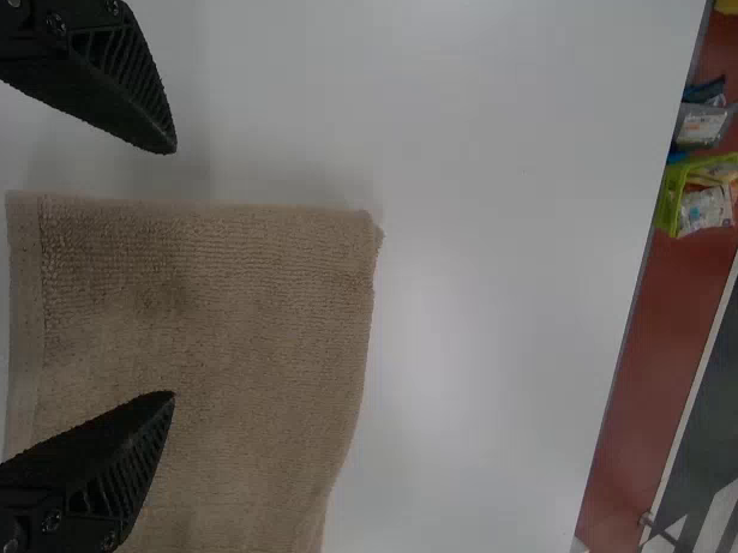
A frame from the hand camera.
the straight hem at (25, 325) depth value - 20 cm
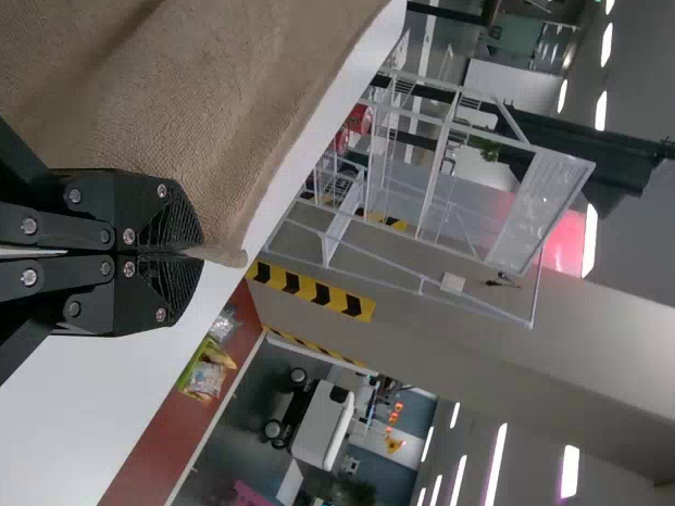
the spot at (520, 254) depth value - 189 cm
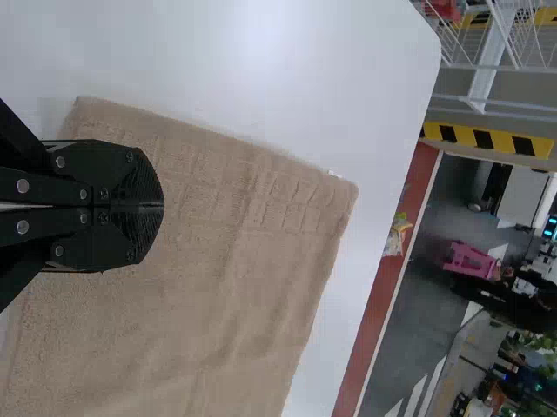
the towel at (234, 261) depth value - 32 cm
